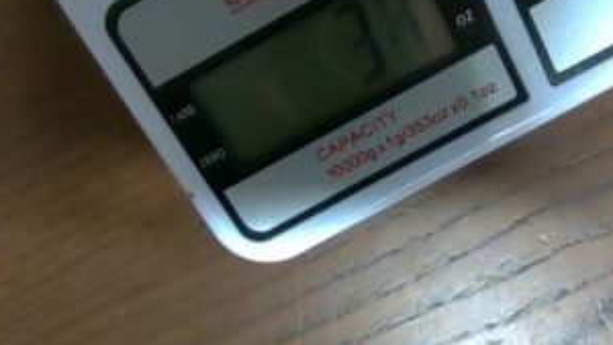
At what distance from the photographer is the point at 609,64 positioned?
0.441 ft

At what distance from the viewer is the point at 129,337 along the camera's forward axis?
0.173 meters

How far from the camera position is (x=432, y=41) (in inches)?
5.34

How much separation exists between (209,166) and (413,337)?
2.63 inches

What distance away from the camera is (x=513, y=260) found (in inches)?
6.25

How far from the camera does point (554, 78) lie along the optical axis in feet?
0.445

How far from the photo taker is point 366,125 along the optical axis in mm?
140

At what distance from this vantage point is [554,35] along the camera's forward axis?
0.134 meters

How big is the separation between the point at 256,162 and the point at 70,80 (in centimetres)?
5.1

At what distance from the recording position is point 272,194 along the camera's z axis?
145 mm

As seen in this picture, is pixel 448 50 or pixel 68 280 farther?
pixel 68 280

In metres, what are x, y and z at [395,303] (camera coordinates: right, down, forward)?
(0.022, 0.033, 0.164)

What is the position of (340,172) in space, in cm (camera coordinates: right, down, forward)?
(0.8, 0.0, 14.3)

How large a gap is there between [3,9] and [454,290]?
0.123 m

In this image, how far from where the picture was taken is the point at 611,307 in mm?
158

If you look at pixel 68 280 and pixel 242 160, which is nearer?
pixel 242 160

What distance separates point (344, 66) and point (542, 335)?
85mm

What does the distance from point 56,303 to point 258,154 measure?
0.230ft

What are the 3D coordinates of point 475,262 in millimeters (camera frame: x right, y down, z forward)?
(42, 22, 160)

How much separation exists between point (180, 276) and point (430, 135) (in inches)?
2.83

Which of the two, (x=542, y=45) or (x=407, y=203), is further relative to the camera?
(x=407, y=203)
